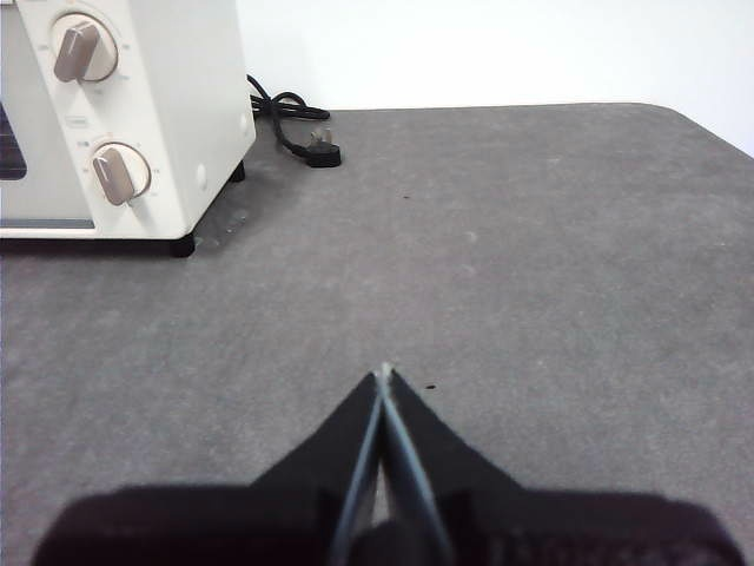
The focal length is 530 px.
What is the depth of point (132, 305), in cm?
35.4
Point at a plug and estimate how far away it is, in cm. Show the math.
Location: (323, 153)
Endpoints: (306, 147), (338, 147)
Apparent size = 338 - 306 = 32 px
True size ≈ 3.4 cm
Depth = focal length × true size / apparent size = 530 × 3.4 / 32 = 56.3 cm
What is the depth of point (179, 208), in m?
0.361
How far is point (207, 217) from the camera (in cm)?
45.9
